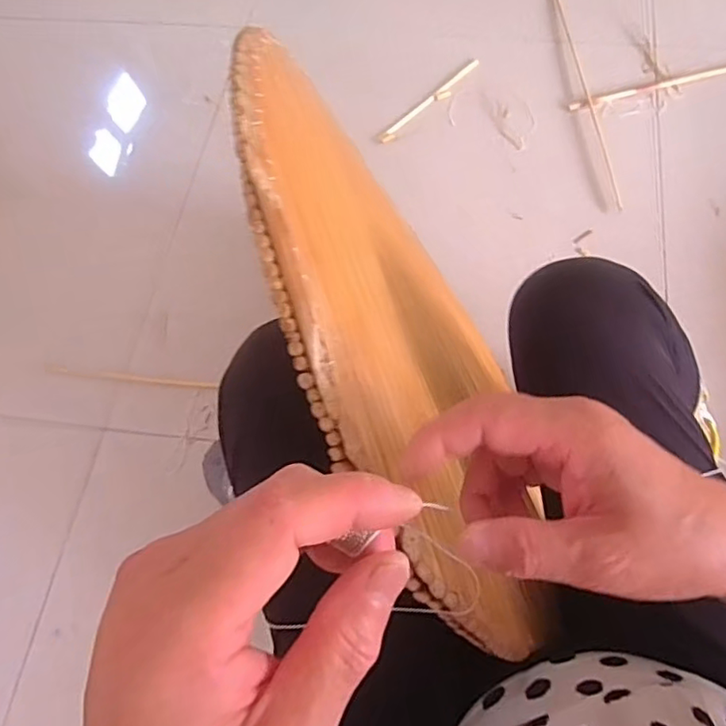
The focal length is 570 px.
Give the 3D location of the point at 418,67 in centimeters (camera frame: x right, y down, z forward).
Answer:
(10.7, -57.7, 103.5)

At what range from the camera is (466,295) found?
85.8 centimetres

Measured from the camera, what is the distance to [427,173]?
92.2 centimetres

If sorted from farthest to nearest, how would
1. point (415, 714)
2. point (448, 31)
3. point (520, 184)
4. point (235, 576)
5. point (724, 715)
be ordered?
point (448, 31) > point (520, 184) > point (415, 714) > point (724, 715) > point (235, 576)

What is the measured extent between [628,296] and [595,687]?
9.83 inches

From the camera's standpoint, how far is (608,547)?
0.685ft

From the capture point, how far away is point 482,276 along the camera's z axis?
2.841 feet

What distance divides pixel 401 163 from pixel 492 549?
82.4 centimetres

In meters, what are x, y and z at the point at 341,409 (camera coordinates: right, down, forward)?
(-0.009, 0.020, 0.283)

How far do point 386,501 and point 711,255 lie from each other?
0.840 meters

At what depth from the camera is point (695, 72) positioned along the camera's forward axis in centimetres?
88.7

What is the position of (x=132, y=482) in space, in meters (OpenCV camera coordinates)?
(-0.331, 0.167, 0.923)

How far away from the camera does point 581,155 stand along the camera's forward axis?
880mm

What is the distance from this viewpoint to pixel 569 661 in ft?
1.286

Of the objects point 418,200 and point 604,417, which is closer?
point 604,417

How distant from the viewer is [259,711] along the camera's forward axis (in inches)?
6.51

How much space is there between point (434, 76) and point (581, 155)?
324 mm

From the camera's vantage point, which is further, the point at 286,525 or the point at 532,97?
the point at 532,97

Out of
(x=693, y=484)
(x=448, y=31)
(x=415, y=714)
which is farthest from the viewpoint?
(x=448, y=31)

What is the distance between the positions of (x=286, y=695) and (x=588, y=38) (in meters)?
1.114

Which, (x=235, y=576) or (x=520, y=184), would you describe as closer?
(x=235, y=576)

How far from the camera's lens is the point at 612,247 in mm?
833

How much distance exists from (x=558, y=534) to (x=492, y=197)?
776 millimetres
